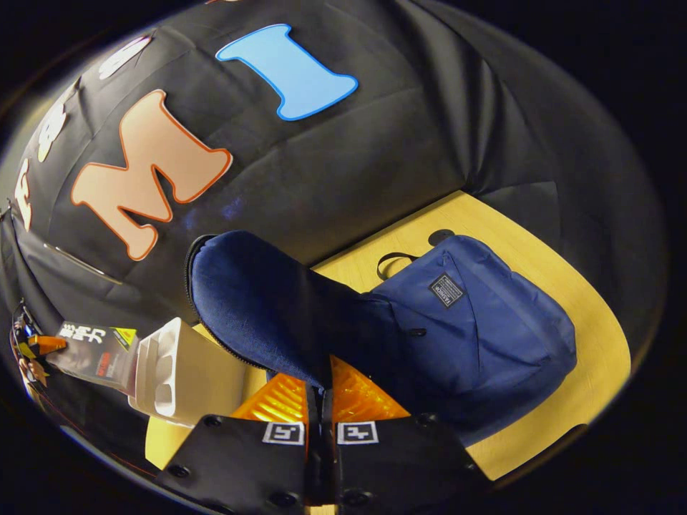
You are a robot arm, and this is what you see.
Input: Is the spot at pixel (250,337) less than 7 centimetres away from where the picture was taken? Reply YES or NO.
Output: NO
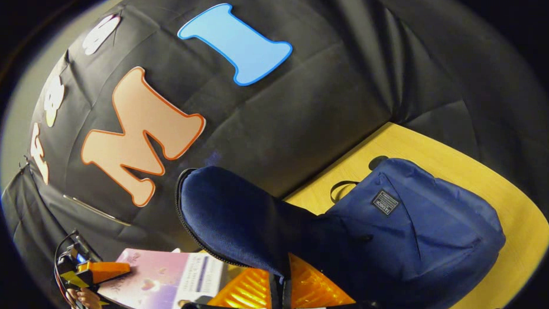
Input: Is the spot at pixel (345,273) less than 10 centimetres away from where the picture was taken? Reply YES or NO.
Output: NO
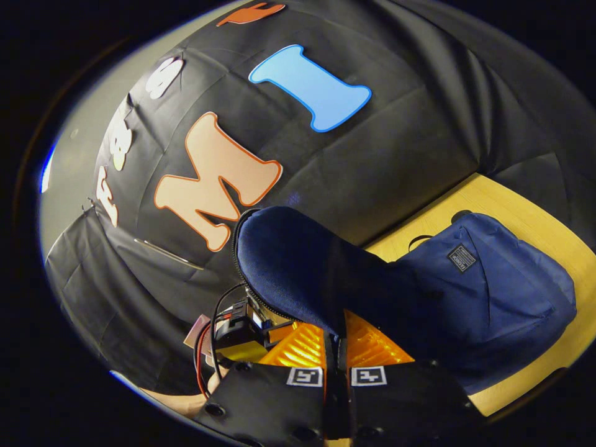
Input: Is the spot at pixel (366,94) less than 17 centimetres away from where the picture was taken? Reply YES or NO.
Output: NO
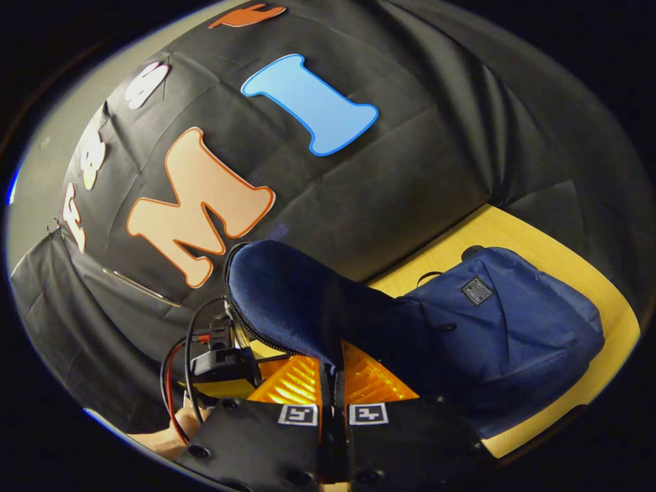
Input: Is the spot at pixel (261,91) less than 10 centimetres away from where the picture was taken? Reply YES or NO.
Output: NO
